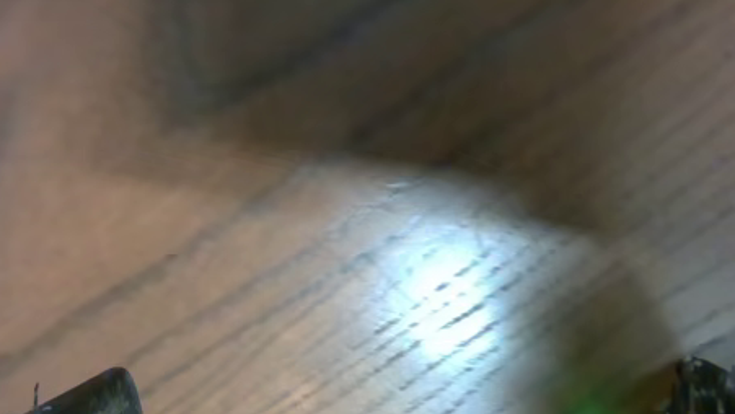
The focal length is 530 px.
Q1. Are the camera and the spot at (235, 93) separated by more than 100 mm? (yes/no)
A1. Yes

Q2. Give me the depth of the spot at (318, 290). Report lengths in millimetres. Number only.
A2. 145

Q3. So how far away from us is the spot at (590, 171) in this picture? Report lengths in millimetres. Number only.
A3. 122

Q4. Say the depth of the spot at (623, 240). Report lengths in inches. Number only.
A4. 4.9

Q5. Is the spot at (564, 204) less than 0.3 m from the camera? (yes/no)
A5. Yes

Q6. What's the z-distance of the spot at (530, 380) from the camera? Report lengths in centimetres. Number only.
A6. 13.9

